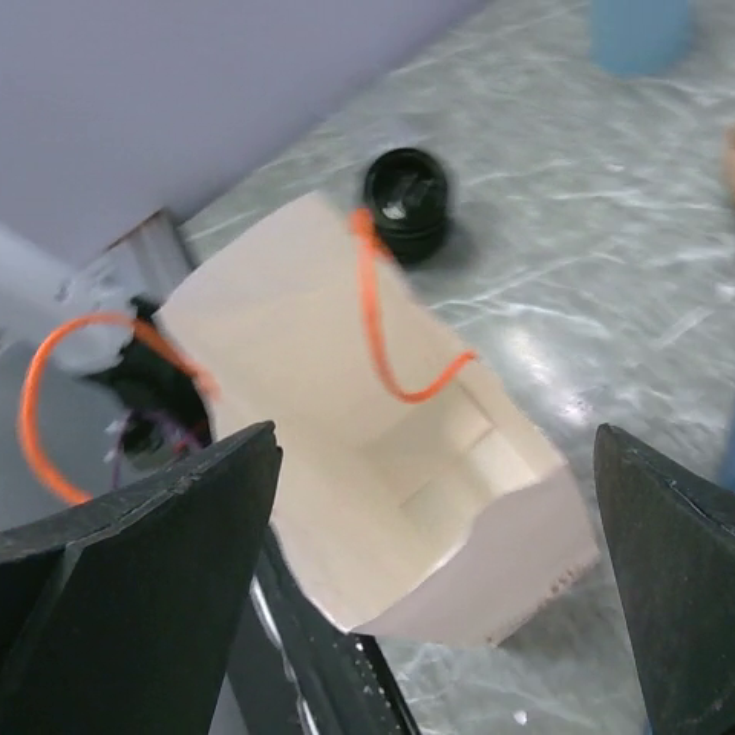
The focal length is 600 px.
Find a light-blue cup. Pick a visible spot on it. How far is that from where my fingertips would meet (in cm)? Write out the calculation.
Where the fingertips would meet: pixel (432, 439), depth ≈ 14.9 cm
Light-blue cup: pixel (642, 31), depth ≈ 60.6 cm
Forward = object depth - fingertip depth = 60.6 - 14.9 = 45.7 cm
Right of the fingertips ≈ 19.6 cm
Down from the fingertips ≈ -35.7 cm
Distance = √(forward² + right² + down²) = √(45.7² + 19.6² + (-35.7)²) = 61.2 cm
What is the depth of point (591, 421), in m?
0.51
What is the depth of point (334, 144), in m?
0.75
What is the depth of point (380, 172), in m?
0.57
